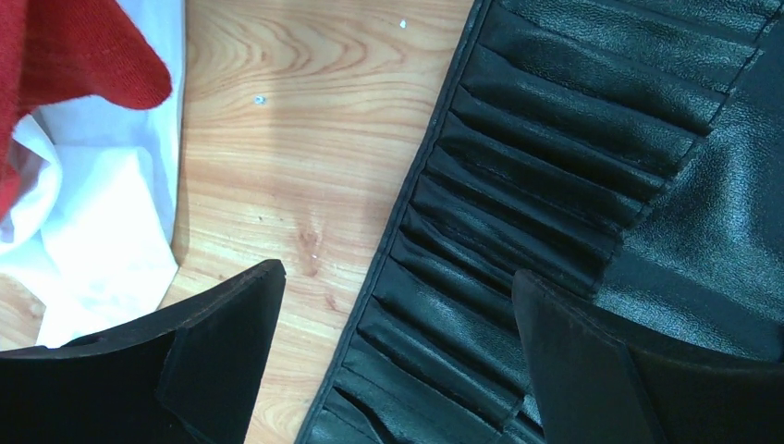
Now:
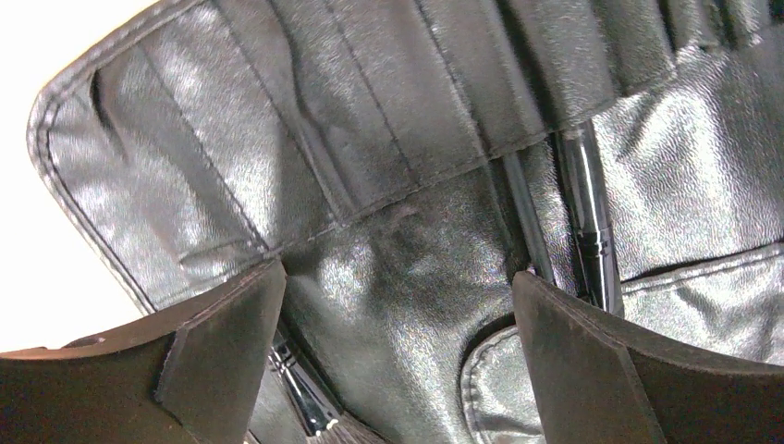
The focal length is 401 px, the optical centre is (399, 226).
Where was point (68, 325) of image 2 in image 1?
hidden
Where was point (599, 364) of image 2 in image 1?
on the gripper
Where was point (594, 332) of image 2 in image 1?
on the gripper
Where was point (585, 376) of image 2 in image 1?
on the gripper
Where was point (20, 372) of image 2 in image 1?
on the gripper
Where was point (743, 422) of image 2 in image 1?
on the gripper
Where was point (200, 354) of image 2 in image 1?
on the gripper
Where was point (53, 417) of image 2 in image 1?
on the gripper
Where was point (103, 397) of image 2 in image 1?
on the gripper
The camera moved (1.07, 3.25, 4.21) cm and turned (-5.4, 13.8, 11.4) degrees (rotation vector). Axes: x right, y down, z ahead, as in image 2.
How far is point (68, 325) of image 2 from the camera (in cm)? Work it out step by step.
In image 1: hidden, so can't triangulate
Depth by eye ≈ 18.2 cm
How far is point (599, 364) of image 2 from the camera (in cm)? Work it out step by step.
In image 1: it moves with the camera, so can't triangulate
Depth by eye ≈ 8.3 cm
